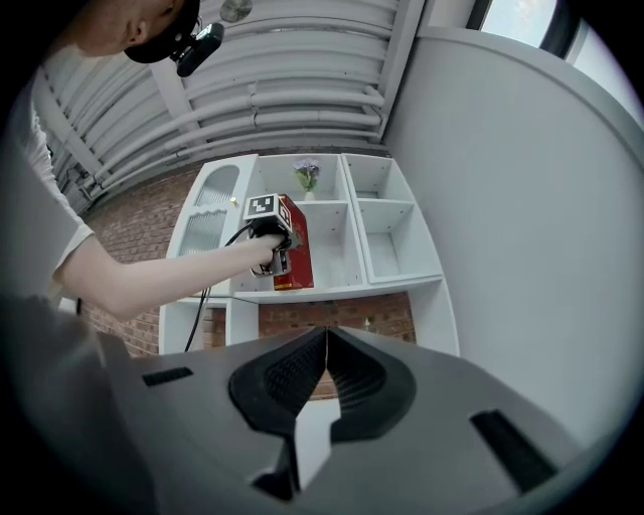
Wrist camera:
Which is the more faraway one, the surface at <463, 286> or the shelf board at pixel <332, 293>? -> The surface at <463, 286>.
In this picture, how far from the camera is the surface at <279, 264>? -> Roughly 303 millimeters.
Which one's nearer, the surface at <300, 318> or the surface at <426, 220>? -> The surface at <300, 318>.
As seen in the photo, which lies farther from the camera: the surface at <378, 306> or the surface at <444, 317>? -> The surface at <378, 306>.
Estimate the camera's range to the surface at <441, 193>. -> Roughly 766 millimeters.
